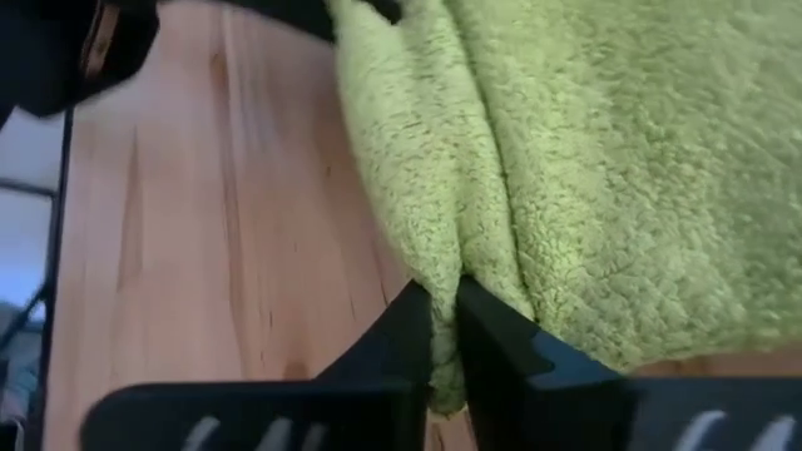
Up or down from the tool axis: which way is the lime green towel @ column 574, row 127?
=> You'd move up.
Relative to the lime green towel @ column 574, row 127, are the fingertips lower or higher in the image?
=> The fingertips are lower in the image.
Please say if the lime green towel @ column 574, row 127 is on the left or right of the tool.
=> Right, no doubt.
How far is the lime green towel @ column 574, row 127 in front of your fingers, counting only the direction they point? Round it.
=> Approx. 0.02 meters.
